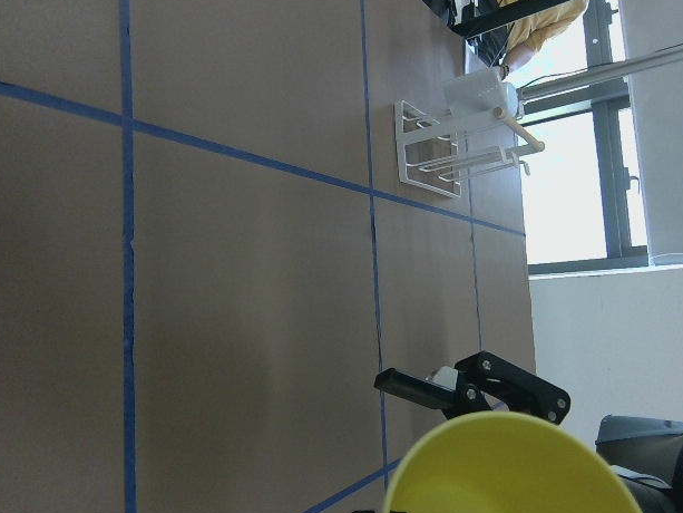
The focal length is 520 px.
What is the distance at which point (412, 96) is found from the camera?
35.89 inches

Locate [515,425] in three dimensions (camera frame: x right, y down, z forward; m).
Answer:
(0.080, 0.078, 0.236)

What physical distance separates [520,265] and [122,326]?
1.14m

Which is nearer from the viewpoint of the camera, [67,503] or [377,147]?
[67,503]

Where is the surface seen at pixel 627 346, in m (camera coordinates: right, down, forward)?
(1.293, 0.405, 2.326)

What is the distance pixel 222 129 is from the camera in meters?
0.53

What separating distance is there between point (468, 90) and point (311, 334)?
17.89 inches

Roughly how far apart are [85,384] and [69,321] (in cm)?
4.9

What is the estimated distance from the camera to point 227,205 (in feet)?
1.73

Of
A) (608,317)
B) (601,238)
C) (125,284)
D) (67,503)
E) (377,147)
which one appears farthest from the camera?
(601,238)

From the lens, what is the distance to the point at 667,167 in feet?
7.40

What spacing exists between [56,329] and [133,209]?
116 mm

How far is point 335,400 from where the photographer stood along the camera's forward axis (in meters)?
0.64

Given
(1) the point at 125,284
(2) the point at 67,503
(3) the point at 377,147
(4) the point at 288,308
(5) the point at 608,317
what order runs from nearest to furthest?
1. (2) the point at 67,503
2. (1) the point at 125,284
3. (4) the point at 288,308
4. (3) the point at 377,147
5. (5) the point at 608,317

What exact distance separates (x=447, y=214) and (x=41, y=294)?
75.4 cm

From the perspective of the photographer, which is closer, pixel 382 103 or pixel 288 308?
pixel 288 308

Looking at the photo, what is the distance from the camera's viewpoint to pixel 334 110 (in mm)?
704

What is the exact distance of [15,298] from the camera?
0.36m

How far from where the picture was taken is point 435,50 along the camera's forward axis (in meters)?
1.01

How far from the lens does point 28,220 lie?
1.208ft

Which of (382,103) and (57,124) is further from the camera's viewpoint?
(382,103)

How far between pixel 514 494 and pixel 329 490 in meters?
0.41

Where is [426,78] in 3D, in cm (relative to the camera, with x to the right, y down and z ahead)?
(15.7, -33.0, 96.4)
